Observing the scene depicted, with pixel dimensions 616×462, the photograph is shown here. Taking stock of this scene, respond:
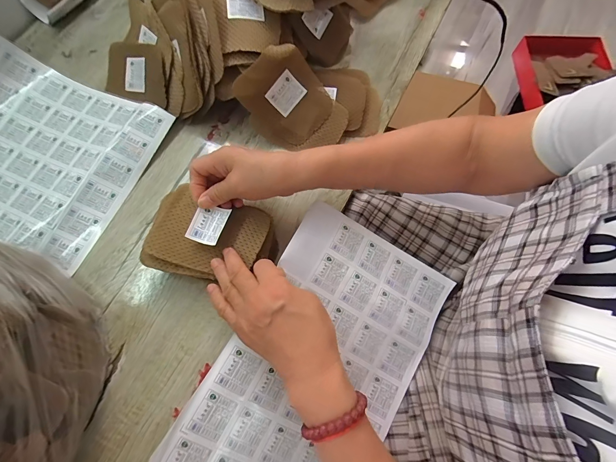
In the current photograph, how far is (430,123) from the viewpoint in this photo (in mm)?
345

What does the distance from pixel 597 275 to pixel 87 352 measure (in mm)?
441

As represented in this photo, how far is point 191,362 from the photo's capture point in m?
0.35

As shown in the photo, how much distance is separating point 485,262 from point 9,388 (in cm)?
39.6

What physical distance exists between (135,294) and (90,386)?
102mm

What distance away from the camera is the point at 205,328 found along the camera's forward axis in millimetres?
363

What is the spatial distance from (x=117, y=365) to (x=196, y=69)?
367 mm

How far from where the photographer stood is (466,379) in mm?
241

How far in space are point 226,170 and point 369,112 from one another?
0.807ft

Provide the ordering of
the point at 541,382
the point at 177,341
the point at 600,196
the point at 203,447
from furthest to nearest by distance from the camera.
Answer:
the point at 177,341 → the point at 203,447 → the point at 600,196 → the point at 541,382

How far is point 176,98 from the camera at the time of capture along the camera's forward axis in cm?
43.0

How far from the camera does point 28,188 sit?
16.73 inches

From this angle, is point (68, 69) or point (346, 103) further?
point (68, 69)

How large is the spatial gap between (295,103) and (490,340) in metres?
0.36

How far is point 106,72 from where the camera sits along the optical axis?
489mm

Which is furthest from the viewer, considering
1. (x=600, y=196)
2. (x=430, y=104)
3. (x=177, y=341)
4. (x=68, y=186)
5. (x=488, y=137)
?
(x=430, y=104)

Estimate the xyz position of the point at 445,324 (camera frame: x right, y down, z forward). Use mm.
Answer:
(177, 119, 400)

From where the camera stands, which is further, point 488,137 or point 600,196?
point 488,137

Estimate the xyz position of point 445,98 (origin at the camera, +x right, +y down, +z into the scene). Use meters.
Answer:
(0.519, -0.502, 1.183)

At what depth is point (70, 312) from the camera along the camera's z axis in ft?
1.05

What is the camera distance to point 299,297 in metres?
0.28

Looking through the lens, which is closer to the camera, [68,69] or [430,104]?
[68,69]

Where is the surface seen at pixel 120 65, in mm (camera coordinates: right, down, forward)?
(-281, -247, 468)
